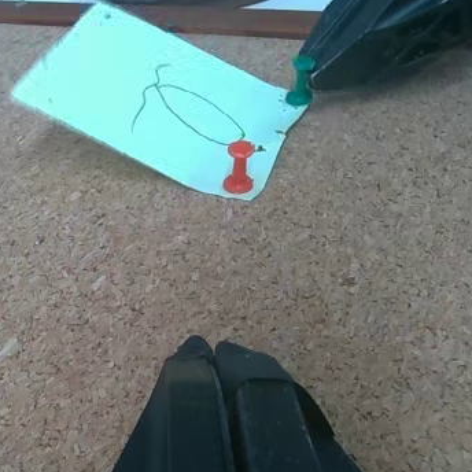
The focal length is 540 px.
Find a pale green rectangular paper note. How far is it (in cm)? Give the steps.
Position in the image: (122, 81)
Opposite edges: (54, 47), (275, 157)
Size in the image = √((275 - 54)² + (157 - 47)²) = 247 px
Real size ≈ 7.2 cm
Depth = focal length × real size / size in the image = 540 × 7.2 / 247 = 15.7 cm
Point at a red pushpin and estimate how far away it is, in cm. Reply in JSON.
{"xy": [239, 184], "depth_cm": 14.3}
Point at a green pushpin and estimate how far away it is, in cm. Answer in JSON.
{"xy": [297, 98], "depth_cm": 16.1}
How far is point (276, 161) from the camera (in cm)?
14.8
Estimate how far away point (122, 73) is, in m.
0.16
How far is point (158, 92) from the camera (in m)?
0.16
